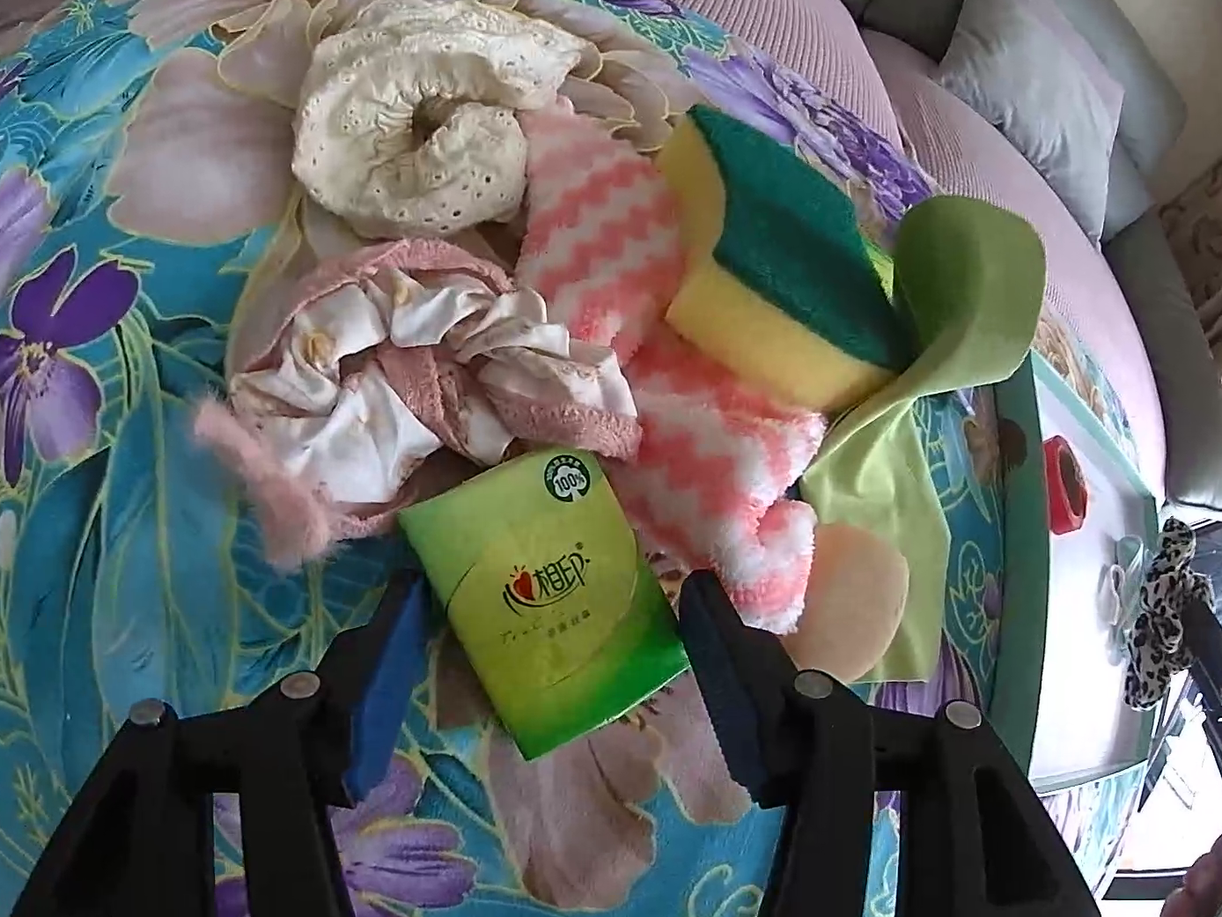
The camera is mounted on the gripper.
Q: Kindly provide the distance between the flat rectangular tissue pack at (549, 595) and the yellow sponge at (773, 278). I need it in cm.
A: 8.7cm
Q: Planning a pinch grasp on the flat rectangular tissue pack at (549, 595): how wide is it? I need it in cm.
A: 4.4cm
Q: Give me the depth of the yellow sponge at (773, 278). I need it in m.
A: 0.113m
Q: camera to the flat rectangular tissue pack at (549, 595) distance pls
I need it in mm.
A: 113mm
